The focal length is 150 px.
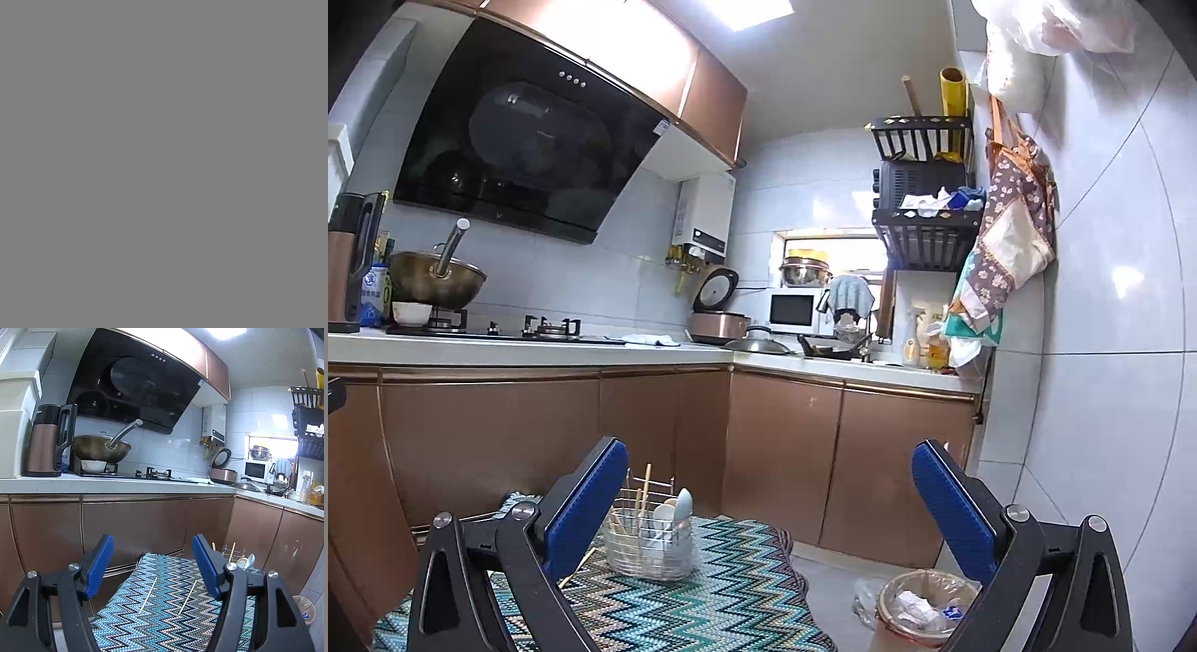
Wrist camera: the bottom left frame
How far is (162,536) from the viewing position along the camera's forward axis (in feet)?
2.400

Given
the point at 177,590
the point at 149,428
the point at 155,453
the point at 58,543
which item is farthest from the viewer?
the point at 155,453

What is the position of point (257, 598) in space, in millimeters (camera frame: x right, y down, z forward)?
(63, 67, 65)

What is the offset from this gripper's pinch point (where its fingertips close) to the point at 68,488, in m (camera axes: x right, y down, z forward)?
(-0.286, -0.045, 0.289)

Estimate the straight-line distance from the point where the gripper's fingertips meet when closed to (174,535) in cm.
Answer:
69.1

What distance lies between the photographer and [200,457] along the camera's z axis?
1.702 metres

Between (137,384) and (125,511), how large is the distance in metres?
0.737

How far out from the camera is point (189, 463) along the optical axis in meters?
1.604

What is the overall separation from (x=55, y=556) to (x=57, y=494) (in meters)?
0.230

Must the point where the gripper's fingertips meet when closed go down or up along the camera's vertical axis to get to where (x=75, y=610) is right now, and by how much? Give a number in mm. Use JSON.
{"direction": "down", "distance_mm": 17}

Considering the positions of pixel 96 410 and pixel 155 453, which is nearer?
pixel 96 410

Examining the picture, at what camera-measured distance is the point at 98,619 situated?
27.3 cm

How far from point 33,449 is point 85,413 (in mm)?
585

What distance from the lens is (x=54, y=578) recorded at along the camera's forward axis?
0.065 meters

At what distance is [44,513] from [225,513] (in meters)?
1.178

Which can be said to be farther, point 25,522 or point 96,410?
point 96,410

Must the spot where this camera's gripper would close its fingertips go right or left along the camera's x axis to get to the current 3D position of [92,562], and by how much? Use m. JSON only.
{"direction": "left", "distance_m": 0.038}

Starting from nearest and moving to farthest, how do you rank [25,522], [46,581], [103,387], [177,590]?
[46,581] → [25,522] → [177,590] → [103,387]

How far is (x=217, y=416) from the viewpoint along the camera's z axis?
157.6cm

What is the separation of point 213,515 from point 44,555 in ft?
3.307

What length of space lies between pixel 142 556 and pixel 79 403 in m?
0.962

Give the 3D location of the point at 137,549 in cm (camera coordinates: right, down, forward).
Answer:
(-10.8, 26.9, 64.9)

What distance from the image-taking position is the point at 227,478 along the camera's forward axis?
1.564 metres

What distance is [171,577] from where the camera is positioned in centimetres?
52.8

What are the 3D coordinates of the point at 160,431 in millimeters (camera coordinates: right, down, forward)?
(-5, -503, 1245)

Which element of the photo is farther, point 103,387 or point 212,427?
point 212,427

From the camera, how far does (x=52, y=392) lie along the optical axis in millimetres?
678
